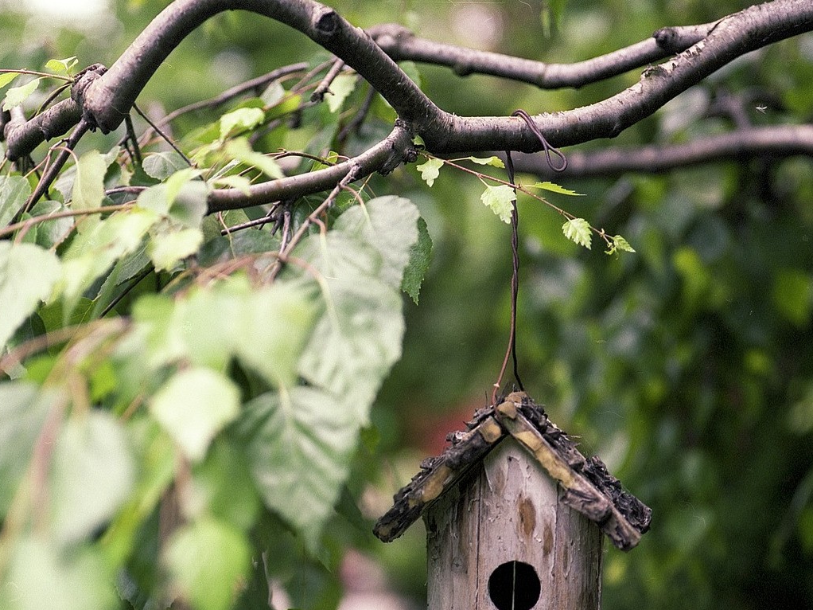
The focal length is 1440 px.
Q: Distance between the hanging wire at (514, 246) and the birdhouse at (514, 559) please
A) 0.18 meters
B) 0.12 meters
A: A
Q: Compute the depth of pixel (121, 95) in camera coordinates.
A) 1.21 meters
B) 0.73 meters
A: B
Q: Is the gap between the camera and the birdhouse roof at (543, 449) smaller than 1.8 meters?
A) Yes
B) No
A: A
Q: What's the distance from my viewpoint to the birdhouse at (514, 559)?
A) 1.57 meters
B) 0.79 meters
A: B
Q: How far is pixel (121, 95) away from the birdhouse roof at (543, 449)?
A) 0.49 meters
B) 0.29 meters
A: B
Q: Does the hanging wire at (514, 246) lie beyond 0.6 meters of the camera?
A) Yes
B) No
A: A
